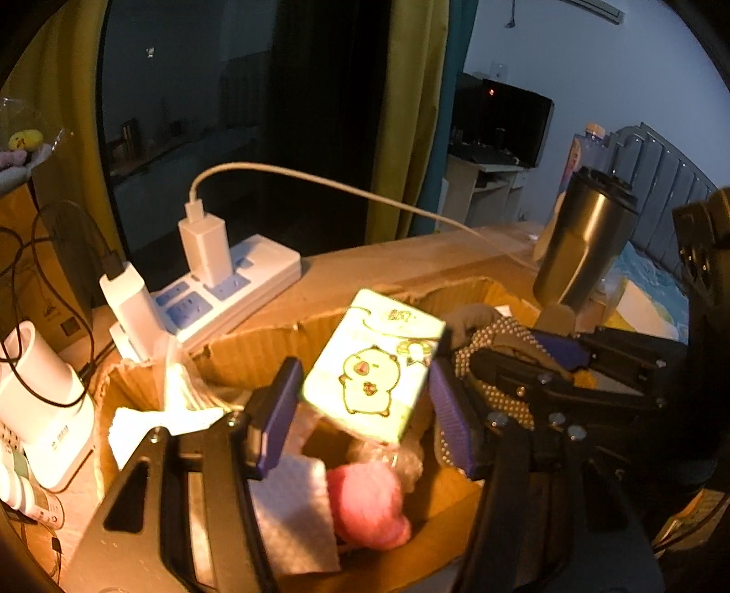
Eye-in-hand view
> For the white power strip to be deleted by the crop, which half of the frame should be trimmed off, right or left?
left
> Which way should I slide the crop box to centre the white power strip, right or left?
left
> For a time-of-flight sensor at the lens, would the pink soft toy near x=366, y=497 or the white power strip return its echo earlier? Answer the pink soft toy or the white power strip.
the pink soft toy
